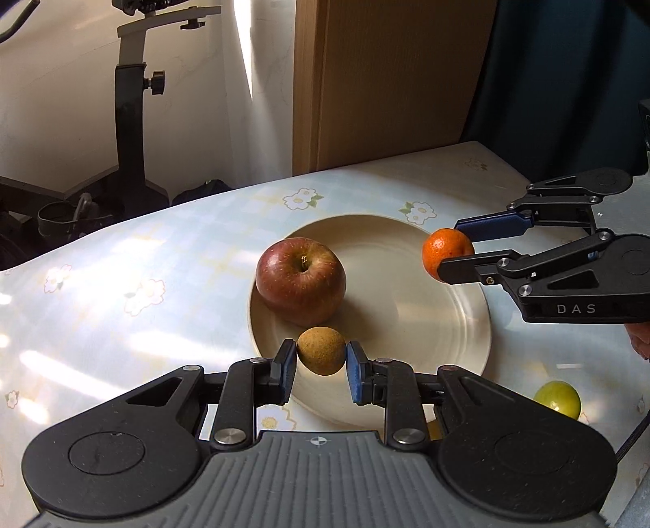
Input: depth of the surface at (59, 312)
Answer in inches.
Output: 9.1 inches
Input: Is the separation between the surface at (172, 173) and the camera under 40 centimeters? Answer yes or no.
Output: No
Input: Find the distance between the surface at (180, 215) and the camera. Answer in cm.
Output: 32.3 centimeters
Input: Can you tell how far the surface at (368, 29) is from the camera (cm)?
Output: 27.5 centimeters
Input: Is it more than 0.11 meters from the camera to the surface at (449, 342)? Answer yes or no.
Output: Yes
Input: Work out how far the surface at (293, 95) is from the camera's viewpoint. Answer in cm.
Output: 37.4 centimeters
